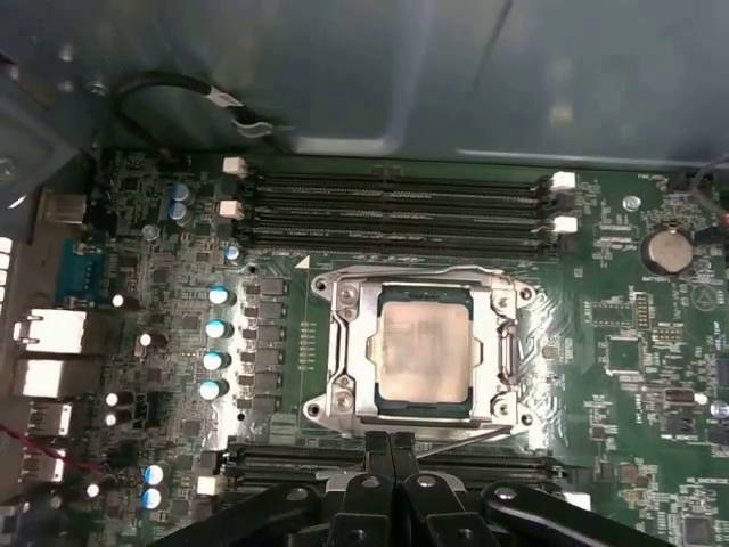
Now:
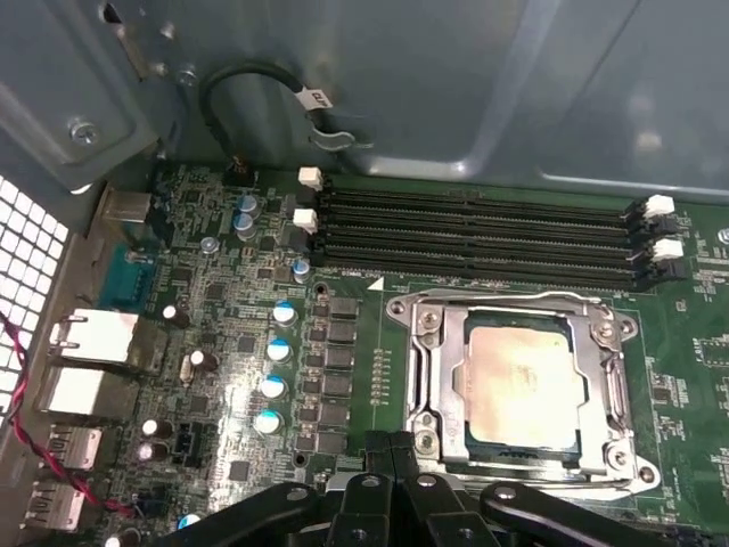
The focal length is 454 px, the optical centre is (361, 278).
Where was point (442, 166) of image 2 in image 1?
[364, 144]
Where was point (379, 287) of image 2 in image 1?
[306, 265]
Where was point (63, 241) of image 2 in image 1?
[9, 252]
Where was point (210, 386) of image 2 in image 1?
[162, 360]
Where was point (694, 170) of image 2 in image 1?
[599, 144]
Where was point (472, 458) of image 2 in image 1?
[380, 412]
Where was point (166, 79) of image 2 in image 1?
[76, 94]
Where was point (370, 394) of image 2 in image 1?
[298, 361]
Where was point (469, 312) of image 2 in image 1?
[384, 287]
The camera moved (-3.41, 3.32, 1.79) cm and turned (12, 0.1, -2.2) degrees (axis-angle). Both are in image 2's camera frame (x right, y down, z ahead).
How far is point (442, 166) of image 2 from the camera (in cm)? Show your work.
Match in image 1: (364, 144)
Lens distortion: small
Corrected for the turn = (364, 144) rotated by (-12, -0.1, 2.2) degrees = (366, 243)
Disparity in y = 243 - 166 = 77 px
Pixels from centre = 243 - 278 = -35 px
Depth = (focal length * move down - pixels from centre * move ahead) / disparity = (454 * 3.32 - (-35) * 1.79) / 77 = (1507.28 - (-62.65)) / 77 = 1569.93 / 77 = 20.4 cm
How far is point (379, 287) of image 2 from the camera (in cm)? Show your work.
Match in image 1: (306, 265)
Lens distortion: small
Corrected for the turn = (306, 265) rotated by (-12, -0.1, 2.2) degrees = (303, 359)
Disparity in x = 303 - 379 = -76 px
Pixels from centre = 303 - 361 = -58 px
Depth = (focal length * move right - pixels from centre * move ahead) / disparity = (454 * (-3.41) - (-58) * 1.79) / (-76) = (-1548.14 - (-103.82)) / (-76) = -1444.32 / (-76) = 19.0 cm
